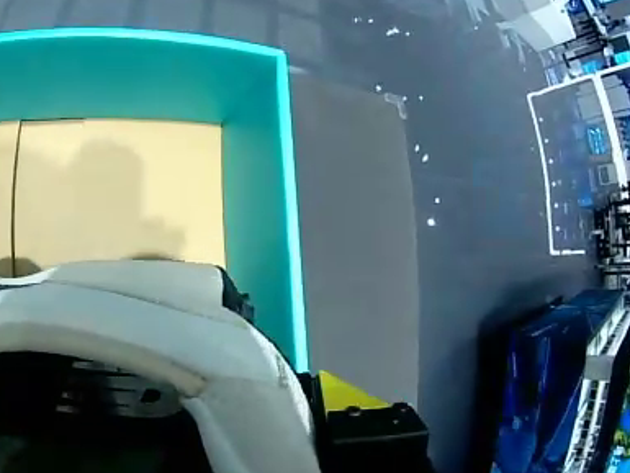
[INFO] closer to camera (the cardboard floor at (61, 175) vs pixel (228, 125)): the cardboard floor at (61, 175)
[INFO] nearer the camera, pixel (416, 328) or pixel (38, 149): pixel (38, 149)
[INFO] pixel (27, 249) distance from viewpoint: 23.2 centimeters
[INFO] depth order pixel (18, 261) vs pixel (391, 130) - farther: pixel (391, 130)
[INFO] camera-to-pixel (84, 203) distance: 26.5 centimeters
